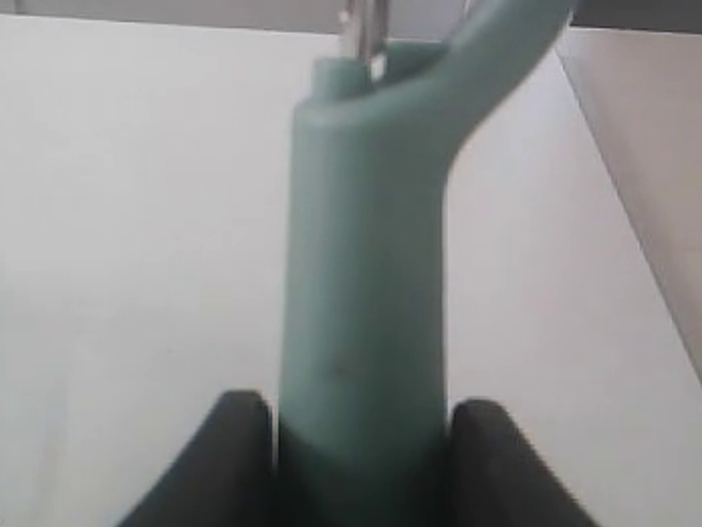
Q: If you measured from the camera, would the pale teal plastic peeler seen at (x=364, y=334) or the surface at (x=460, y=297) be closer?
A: The pale teal plastic peeler seen at (x=364, y=334)
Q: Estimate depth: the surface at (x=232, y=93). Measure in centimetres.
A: 69.6cm
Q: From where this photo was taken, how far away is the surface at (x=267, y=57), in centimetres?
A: 73.7cm
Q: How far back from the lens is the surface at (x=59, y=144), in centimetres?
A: 63.4cm
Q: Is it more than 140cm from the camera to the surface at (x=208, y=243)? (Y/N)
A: N
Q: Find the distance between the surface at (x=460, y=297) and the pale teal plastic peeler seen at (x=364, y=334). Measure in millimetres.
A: 464mm
